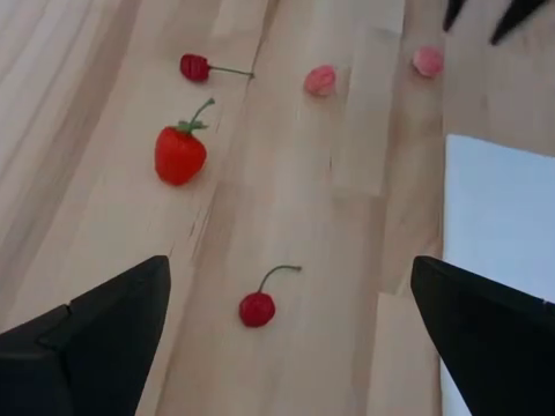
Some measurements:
closer one (pixel [456, 274], pixel [22, 110]): pixel [456, 274]
pixel [63, 279] camera distance (millimeters): 254
larger camera distance pixel [343, 328] or pixel [320, 19]: pixel [320, 19]
depth at pixel [411, 206] (millimeters): 322
depth at pixel [382, 376] (millimeters): 267
pixel [456, 274] → pixel [22, 110] length (millimeters): 338
pixel [411, 206]–pixel [343, 328] distance (millimeters): 120
